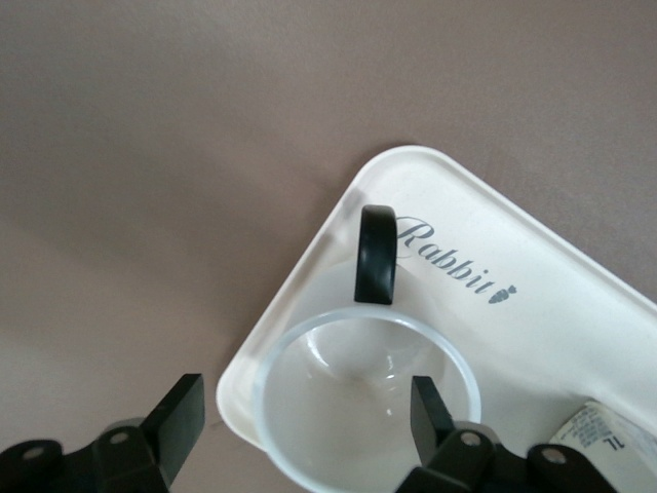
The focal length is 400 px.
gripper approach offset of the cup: 8 cm
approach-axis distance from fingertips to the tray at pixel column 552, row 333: 7 cm
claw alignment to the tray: Right 14 cm / up 1 cm
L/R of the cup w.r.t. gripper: Right
